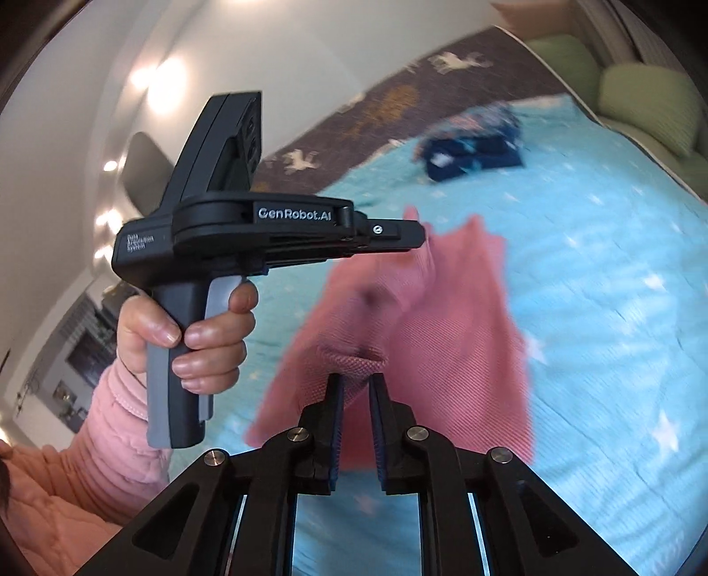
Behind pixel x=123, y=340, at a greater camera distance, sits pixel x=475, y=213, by seven inches.
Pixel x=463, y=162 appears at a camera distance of sixteen inches.
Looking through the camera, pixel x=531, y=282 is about seven inches away.
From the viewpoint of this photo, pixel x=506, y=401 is five inches away.
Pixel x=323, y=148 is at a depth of forty-five inches.
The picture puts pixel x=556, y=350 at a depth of five inches.
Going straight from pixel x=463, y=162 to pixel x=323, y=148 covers thirty-eight inches.
